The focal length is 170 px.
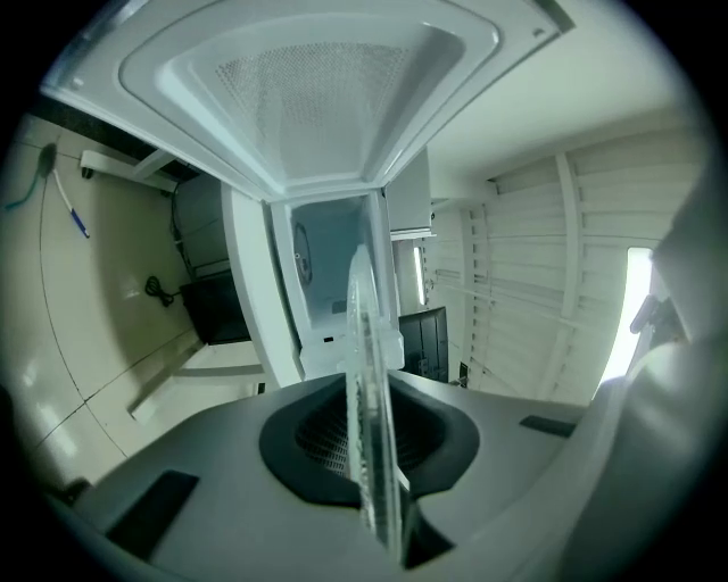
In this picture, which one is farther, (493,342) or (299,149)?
(493,342)

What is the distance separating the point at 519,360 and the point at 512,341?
0.304 m

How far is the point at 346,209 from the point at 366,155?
359 mm

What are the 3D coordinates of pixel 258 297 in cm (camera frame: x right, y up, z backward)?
(-17.6, -1.2, -25.3)

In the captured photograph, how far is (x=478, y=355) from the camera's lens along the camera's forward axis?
277.4 cm

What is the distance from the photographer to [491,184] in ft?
5.523

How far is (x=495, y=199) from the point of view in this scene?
5.857ft

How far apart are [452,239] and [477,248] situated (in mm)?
497

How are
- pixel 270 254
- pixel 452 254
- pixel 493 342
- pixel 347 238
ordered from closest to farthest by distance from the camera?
pixel 270 254 → pixel 347 238 → pixel 493 342 → pixel 452 254

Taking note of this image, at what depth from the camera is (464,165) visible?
1188 millimetres

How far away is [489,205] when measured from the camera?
191.7 cm

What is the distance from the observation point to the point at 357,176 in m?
0.263

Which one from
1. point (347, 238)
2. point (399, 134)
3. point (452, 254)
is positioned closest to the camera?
point (399, 134)

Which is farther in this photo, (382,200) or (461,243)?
(461,243)

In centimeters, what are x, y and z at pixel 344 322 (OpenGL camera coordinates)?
(-5.4, -7.8, -40.8)

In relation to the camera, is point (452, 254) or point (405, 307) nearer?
point (452, 254)

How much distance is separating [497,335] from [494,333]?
0.075 metres

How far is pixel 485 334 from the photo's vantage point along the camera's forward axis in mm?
2546

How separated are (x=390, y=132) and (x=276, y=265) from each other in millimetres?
325

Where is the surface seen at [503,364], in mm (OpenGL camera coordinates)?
(2175, -1186, -2174)

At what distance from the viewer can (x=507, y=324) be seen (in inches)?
80.68

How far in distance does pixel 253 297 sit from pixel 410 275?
367.6cm

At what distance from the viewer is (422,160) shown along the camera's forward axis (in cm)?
82.8
